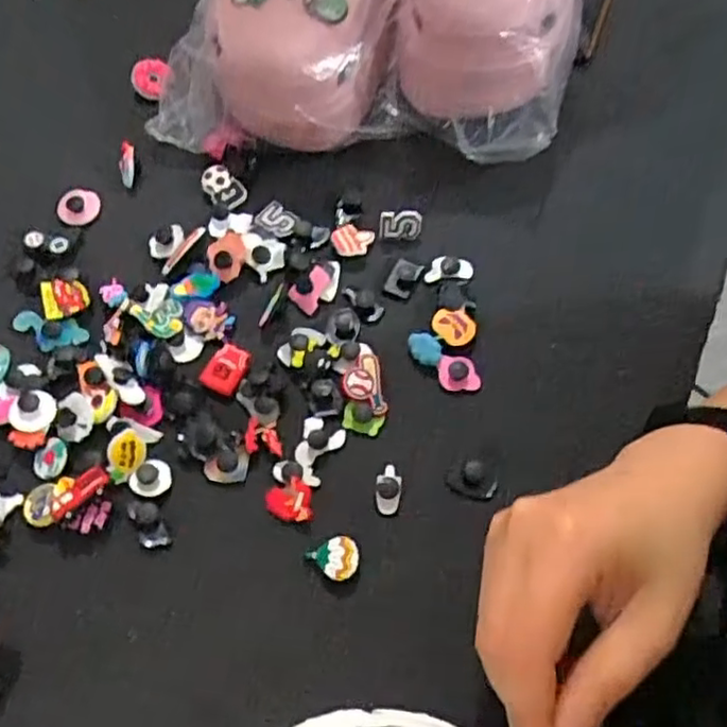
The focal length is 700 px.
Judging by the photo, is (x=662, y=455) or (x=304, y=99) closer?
(x=662, y=455)

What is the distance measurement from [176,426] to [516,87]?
0.973 ft

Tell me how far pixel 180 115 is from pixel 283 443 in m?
0.242

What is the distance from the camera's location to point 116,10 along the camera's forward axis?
0.600m

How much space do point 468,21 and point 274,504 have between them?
0.307m

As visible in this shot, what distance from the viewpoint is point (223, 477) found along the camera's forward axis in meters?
0.382

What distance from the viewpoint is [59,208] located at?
457 millimetres

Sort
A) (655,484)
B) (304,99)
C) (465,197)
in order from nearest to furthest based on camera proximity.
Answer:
1. (655,484)
2. (304,99)
3. (465,197)

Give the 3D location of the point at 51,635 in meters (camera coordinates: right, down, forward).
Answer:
(-0.155, 0.135, 0.346)

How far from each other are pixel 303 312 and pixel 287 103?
12.3 centimetres

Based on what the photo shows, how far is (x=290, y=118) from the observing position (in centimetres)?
42.9

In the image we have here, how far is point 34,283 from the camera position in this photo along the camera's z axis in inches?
17.18

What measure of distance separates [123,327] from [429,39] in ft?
0.822

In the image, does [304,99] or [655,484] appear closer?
[655,484]

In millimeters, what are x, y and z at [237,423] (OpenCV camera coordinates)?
(-71, 34, 393)

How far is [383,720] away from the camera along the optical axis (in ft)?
0.948

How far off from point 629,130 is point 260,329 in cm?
29.9

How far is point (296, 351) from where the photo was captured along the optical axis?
40.7cm

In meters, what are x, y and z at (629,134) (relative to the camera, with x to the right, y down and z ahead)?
(0.188, -0.161, 0.500)

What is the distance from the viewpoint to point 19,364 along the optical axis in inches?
16.18

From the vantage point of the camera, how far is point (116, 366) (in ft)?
1.294

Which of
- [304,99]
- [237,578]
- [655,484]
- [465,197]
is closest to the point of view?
[655,484]

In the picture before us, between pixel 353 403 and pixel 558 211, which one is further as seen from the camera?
pixel 558 211
